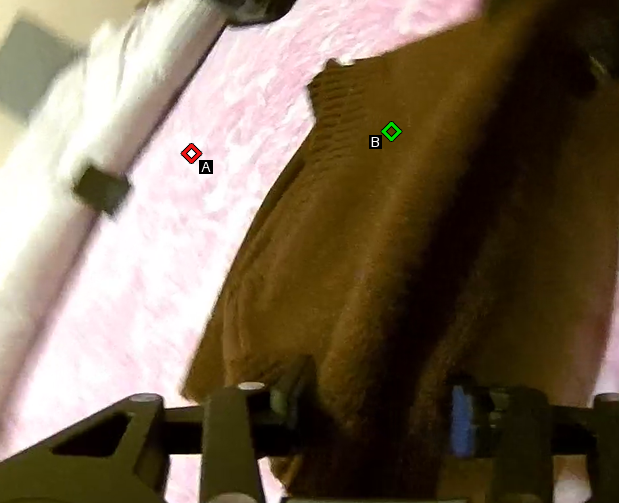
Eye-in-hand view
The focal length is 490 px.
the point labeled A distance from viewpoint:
0.631m
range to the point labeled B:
0.248m
